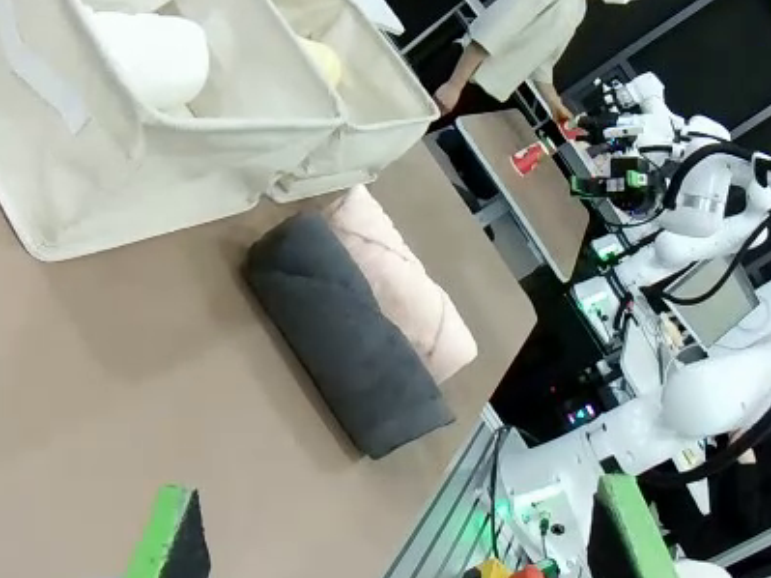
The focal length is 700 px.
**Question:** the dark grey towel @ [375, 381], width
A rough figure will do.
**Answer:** Roughly 75 mm

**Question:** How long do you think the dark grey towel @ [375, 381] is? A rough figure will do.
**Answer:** Roughly 202 mm

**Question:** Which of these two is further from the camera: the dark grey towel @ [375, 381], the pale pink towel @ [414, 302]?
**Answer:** The pale pink towel

